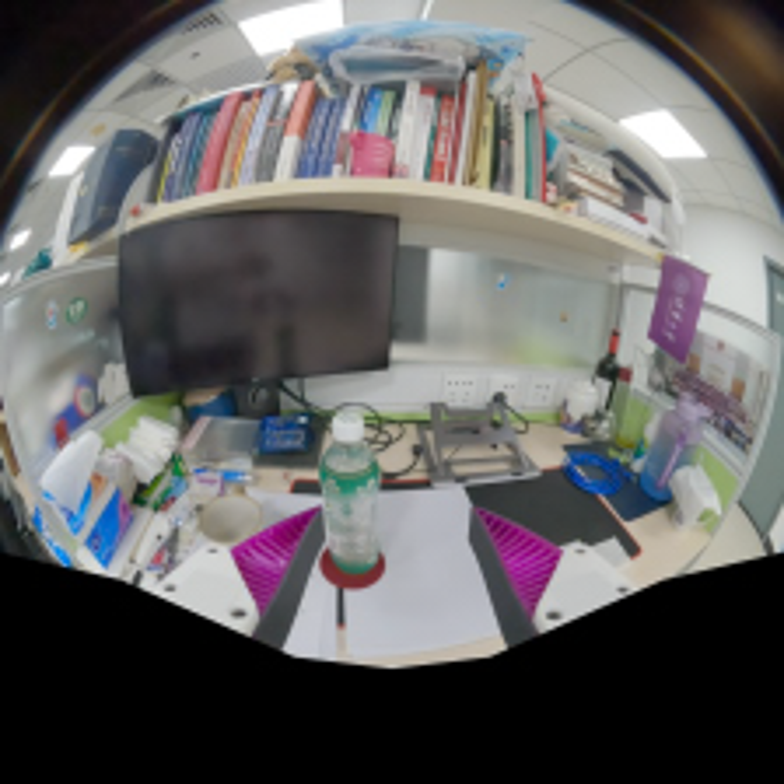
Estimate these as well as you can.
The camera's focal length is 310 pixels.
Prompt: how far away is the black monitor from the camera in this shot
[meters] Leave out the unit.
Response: 0.464

